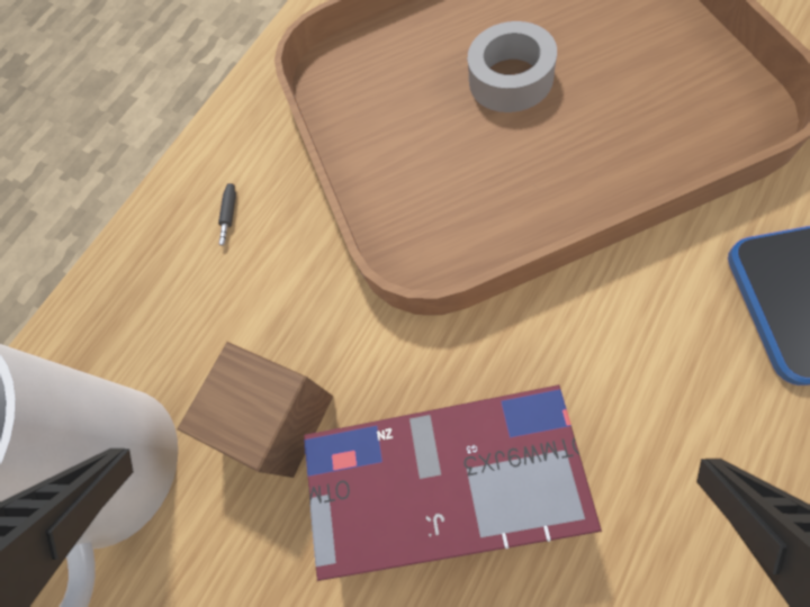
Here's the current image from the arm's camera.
Horizontal and vertical move so the jaws point at the tray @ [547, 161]?
A: 73 mm to the right / 51 mm up
B: 73 mm to the left / 51 mm up
C: 73 mm to the right / 51 mm down
D: 73 mm to the left / 51 mm down
Answer: A
Horizontal and vertical move so the jaws point at the plug?
A: 110 mm to the left / 22 mm down
B: 110 mm to the left / 22 mm up
C: 110 mm to the right / 22 mm up
D: 110 mm to the right / 22 mm down
Answer: B
Horizontal and vertical move so the jaws point at the box @ [447, 483]?
A: 13 mm to the right / 69 mm down
B: 13 mm to the right / 69 mm up
Answer: A
Horizontal and vertical move so the jaws point at the roll of tape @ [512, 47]?
A: 58 mm to the left / 115 mm down
B: 58 mm to the right / 115 mm down
C: 58 mm to the right / 115 mm up
D: 58 mm to the left / 115 mm up
Answer: C
What is the lateral distance, with direction, from the gripper tips to the mug?
A: 128 mm to the left
B: 128 mm to the right
Answer: A
Distance the end effector must still advance to draw level with the block @ [255, 411]?
A: 25 mm
B: 223 mm
C: 52 mm
D: 108 mm
Answer: D
What's the approach distance from the fingertips to the mug?
A: 85 mm
B: 181 mm
C: 40 mm
Answer: A
Looking at this frame, how far are the fingertips from the spot at [725, 264]?
A: 224 mm
B: 450 mm
Answer: A
